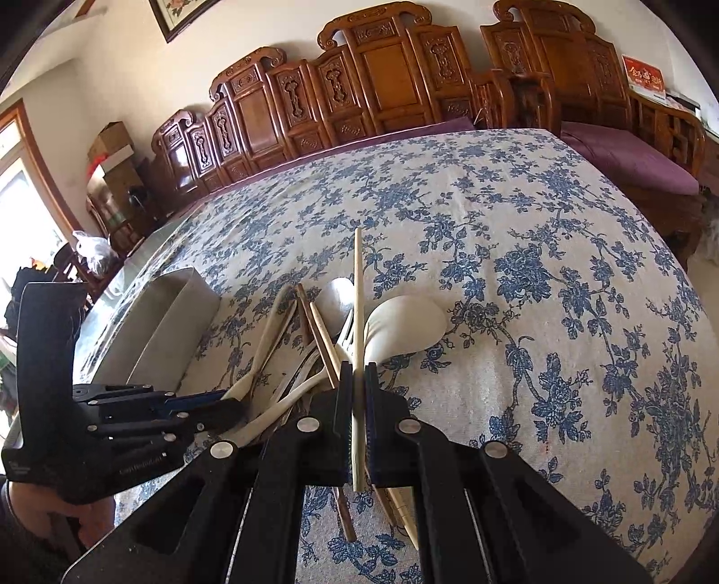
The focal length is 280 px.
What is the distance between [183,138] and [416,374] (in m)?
1.962

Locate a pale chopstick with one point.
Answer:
(358, 288)

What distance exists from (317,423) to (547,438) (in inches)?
5.05

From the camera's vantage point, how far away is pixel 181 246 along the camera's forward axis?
0.538 m

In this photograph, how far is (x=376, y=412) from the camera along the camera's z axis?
87 mm

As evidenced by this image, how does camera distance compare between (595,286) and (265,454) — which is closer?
(265,454)

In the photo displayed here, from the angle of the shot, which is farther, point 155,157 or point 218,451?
point 155,157

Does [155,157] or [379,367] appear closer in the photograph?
[379,367]

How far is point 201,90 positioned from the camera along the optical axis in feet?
3.524

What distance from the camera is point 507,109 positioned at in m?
0.461

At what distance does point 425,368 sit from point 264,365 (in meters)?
0.130

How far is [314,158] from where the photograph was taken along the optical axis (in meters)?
1.070

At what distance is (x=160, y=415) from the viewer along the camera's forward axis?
0.143 metres

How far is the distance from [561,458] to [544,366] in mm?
60

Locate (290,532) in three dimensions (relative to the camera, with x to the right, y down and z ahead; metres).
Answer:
(-0.014, 0.048, 0.042)

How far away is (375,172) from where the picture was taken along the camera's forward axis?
1.405 feet

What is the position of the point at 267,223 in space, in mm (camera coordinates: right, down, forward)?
(-146, -129, 420)

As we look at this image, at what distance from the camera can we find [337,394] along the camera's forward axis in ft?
0.323
